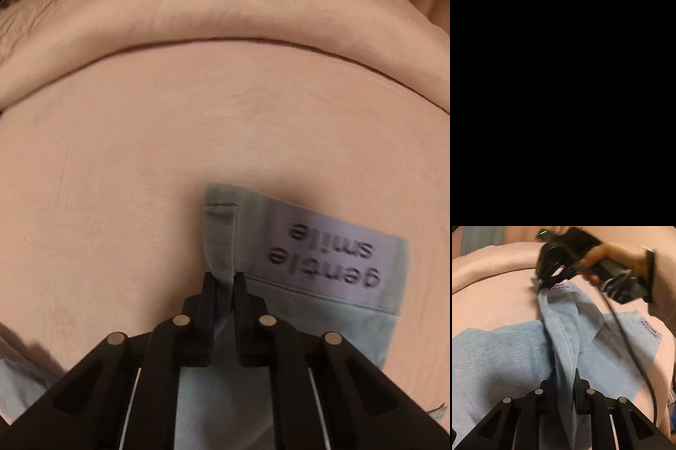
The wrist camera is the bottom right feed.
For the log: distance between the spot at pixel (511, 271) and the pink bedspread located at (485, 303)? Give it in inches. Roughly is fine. 9
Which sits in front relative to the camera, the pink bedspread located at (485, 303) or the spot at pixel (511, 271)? pink bedspread located at (485, 303)
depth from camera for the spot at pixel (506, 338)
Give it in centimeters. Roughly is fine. 14
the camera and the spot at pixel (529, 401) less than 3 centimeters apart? No
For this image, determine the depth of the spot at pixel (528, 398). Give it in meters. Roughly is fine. 0.06
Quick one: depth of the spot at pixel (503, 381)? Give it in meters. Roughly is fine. 0.11
